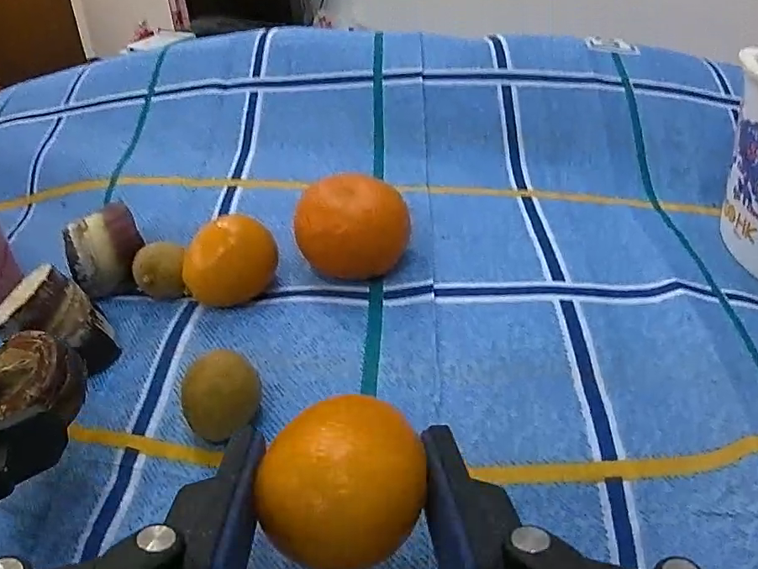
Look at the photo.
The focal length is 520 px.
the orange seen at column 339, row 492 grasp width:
1.3 in
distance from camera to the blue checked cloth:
7.1 in
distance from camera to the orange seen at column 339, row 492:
3.6 in
